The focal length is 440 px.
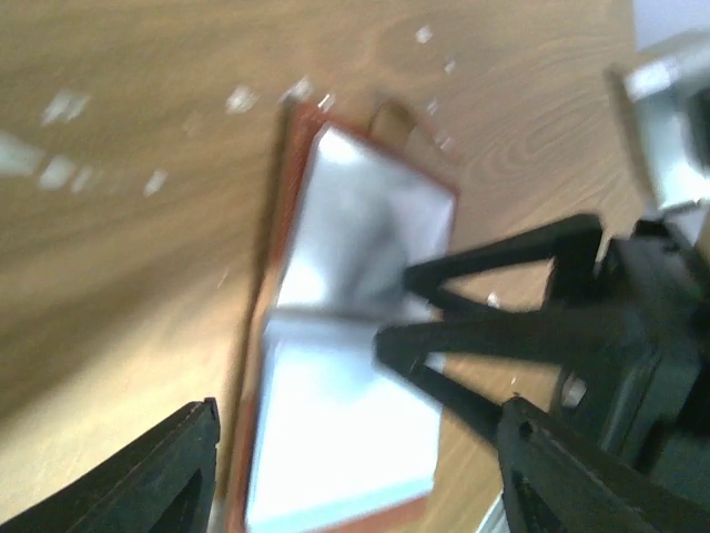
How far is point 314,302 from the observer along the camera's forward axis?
0.159m

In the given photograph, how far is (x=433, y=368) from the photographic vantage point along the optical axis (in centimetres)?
14.9

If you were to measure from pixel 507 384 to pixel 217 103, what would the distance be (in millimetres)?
234

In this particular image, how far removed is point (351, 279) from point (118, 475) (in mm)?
116

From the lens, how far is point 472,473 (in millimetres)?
251

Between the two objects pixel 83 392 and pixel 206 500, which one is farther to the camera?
pixel 83 392

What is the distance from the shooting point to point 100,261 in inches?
4.42

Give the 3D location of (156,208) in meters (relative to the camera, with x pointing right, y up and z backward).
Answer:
(-0.055, 0.018, -0.121)

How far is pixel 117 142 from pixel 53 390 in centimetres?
6.5

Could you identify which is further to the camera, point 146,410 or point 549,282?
point 549,282

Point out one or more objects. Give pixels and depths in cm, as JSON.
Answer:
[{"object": "holder", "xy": [334, 433], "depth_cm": 15.8}]

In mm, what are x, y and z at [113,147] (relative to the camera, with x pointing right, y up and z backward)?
(-63, 32, -113)

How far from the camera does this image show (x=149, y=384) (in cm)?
12.3

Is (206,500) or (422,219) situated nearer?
(206,500)

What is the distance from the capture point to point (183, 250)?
127mm

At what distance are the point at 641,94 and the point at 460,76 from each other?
126 millimetres

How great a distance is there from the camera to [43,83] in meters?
0.102

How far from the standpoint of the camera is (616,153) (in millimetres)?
400
